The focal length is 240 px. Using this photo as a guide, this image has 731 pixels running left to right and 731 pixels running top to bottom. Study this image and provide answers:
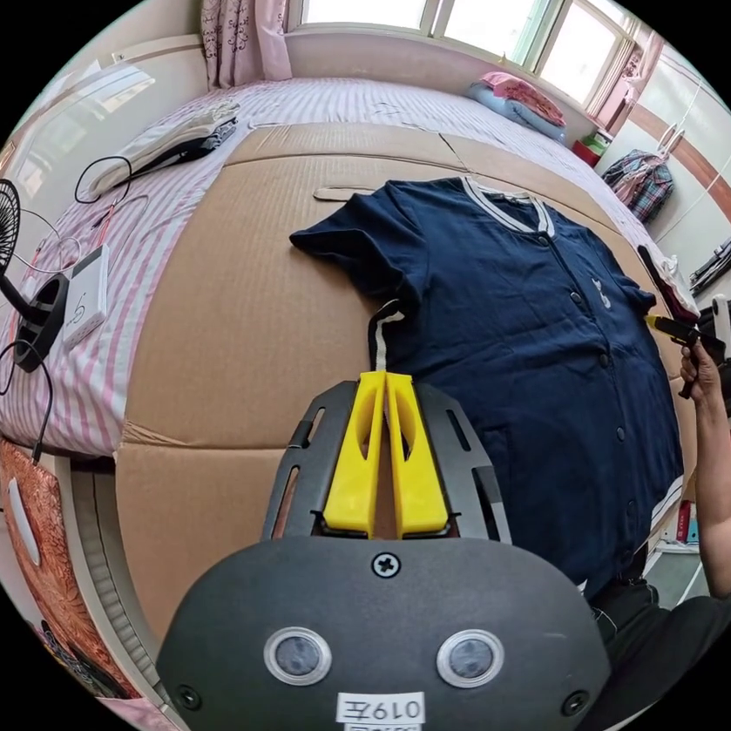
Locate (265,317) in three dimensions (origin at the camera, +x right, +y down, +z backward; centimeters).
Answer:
(-13.0, -6.2, -30.1)

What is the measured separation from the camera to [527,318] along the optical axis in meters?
0.334

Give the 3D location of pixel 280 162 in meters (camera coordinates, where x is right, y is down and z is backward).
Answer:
(-0.215, -0.501, -0.468)

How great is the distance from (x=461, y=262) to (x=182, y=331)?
0.430m

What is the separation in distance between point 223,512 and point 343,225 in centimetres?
43.8

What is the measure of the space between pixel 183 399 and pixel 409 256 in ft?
1.207

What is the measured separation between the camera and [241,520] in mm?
210

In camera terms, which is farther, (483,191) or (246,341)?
(483,191)

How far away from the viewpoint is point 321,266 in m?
0.340

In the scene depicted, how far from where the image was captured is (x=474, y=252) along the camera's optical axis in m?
0.372

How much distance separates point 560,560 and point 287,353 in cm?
45.9

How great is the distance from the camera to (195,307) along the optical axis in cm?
30.0

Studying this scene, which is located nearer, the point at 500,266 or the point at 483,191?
the point at 500,266

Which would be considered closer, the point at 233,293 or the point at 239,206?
the point at 233,293

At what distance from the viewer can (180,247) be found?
348 millimetres

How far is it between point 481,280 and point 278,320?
0.308 metres

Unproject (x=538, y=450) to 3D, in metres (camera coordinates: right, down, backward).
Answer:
(0.218, 0.106, -0.249)

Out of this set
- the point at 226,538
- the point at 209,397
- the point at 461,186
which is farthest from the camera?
the point at 461,186

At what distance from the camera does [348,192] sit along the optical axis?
423 mm

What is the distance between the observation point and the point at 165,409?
0.244 metres

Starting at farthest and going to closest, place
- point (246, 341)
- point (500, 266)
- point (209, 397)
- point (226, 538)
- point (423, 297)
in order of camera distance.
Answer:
point (500, 266) → point (423, 297) → point (246, 341) → point (209, 397) → point (226, 538)

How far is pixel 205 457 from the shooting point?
230mm

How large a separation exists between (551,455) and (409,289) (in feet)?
0.932
